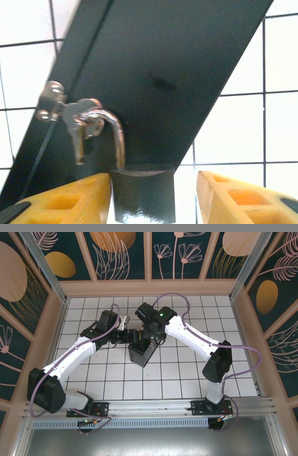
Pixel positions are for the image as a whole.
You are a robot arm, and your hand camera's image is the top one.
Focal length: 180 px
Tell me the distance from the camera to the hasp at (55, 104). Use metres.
I'd say 0.099 m.
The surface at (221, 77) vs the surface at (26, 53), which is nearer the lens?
The surface at (221, 77) is nearer.
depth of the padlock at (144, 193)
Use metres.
It's roughly 0.081 m from the lens.
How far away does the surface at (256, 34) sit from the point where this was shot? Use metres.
It's roughly 0.246 m from the lens.
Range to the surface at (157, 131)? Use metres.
0.097 m or so.
